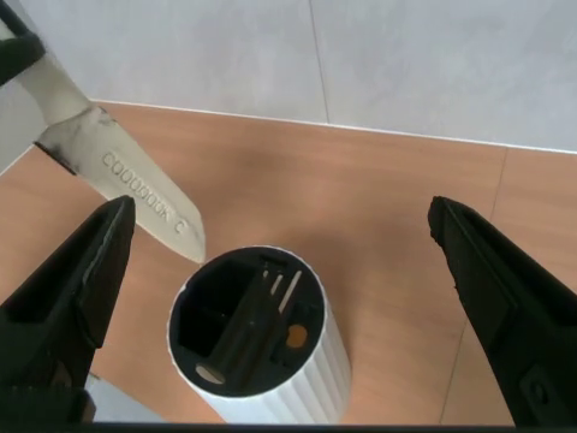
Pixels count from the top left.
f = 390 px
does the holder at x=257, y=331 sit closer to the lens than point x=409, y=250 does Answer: yes
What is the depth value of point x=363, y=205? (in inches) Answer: approximately 26.1in
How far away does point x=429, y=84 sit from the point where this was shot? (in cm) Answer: approximately 62.1cm
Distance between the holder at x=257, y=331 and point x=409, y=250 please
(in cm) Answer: approximately 32.8cm
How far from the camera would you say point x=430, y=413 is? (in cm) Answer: approximately 44.9cm
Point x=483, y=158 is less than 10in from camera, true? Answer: no
